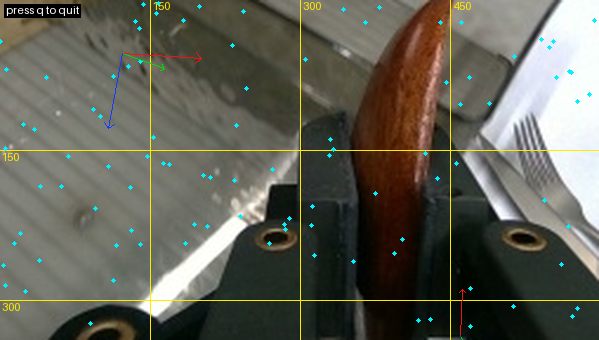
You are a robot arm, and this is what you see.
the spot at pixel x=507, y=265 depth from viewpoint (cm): 6.3
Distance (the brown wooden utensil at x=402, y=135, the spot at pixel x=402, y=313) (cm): 2.7
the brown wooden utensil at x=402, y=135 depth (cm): 7.9
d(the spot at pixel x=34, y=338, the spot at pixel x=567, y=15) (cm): 38.9
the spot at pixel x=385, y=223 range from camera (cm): 7.9
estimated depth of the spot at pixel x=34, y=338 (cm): 21.3
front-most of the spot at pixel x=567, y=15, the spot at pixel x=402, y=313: spot at pixel x=402, y=313
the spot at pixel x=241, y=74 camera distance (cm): 22.5
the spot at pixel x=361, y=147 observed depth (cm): 8.6
